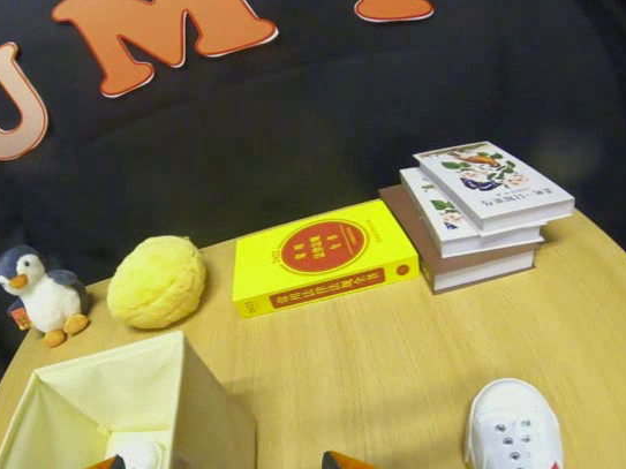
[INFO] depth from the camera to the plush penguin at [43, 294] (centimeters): 56.2
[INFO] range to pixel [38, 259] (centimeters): 56.4
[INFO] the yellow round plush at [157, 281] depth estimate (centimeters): 50.0
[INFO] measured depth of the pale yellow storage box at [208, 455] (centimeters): 21.6
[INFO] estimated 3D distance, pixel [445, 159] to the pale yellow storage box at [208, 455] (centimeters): 60.0
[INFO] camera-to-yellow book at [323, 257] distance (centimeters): 53.7
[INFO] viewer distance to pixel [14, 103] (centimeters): 60.5
